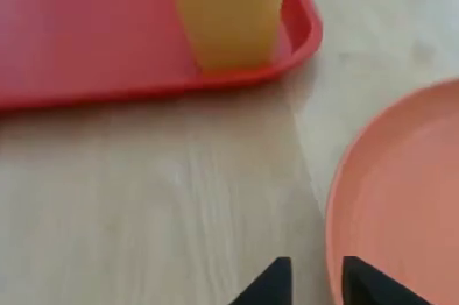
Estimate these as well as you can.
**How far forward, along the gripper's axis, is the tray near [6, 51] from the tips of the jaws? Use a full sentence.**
The forward offset of the tray near [6, 51] from the gripper's fingertips along the gripper's pointing direction is 19.9 cm.

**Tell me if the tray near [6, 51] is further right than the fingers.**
No.

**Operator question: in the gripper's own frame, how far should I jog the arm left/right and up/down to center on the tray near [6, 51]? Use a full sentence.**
In the gripper's own frame, pointing the fingers straight at the tray near [6, 51] calls for a shift of 21.0 cm to the left and 6.6 cm up.

